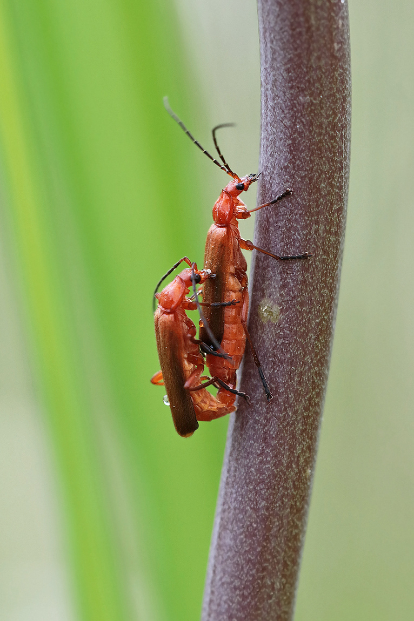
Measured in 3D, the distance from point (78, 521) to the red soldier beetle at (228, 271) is 1.2 cm.
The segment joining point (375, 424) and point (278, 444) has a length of 1.2 cm.
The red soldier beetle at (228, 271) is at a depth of 3.6 cm.
